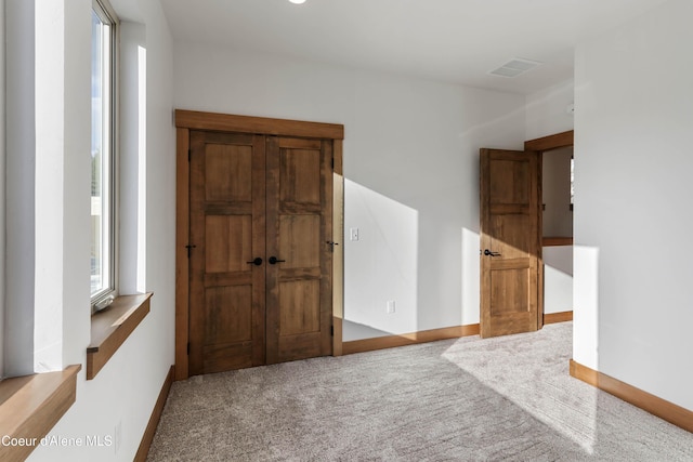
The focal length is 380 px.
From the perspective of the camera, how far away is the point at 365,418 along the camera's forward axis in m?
2.54

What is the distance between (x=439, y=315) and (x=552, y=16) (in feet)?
9.40

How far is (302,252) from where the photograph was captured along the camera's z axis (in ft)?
11.9

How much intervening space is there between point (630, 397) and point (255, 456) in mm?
2644

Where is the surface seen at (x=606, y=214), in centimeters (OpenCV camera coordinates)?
(202, -13, 297)

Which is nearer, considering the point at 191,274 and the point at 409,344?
the point at 191,274

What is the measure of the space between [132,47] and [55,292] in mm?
1619

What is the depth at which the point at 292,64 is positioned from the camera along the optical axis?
3.54 metres

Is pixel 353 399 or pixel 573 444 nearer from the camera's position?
pixel 573 444

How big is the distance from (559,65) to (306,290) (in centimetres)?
322

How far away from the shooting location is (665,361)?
2.58 m

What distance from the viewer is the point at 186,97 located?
3.22m

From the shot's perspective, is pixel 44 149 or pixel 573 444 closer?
pixel 44 149

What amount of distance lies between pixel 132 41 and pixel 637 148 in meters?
3.34

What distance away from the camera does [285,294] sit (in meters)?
3.57

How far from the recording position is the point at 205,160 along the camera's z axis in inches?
129

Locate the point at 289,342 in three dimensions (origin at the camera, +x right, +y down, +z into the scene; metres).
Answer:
(-0.53, 1.03, 3.57)

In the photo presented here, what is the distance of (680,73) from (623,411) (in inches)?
90.4

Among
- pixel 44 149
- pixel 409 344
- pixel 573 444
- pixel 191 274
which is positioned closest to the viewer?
pixel 44 149

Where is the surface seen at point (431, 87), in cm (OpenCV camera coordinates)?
(91, -155, 412)

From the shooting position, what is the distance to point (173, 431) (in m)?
2.38

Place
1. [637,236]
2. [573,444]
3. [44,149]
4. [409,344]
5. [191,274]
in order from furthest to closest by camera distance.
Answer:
[409,344]
[191,274]
[637,236]
[573,444]
[44,149]

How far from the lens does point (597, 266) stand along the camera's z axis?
10.0 feet
